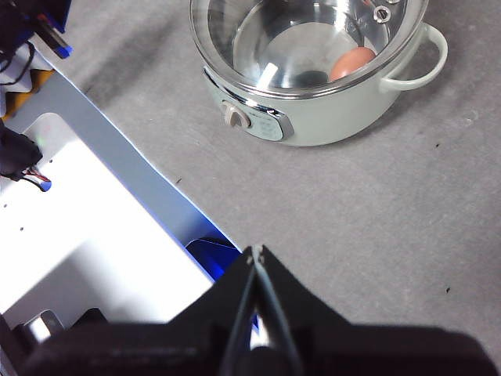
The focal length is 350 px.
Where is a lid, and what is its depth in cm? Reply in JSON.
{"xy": [308, 31], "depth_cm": 46.1}
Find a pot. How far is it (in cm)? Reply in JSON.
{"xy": [313, 110], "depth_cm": 34.0}
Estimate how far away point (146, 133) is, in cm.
50.1
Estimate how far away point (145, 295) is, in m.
0.428
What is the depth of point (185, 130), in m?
0.491
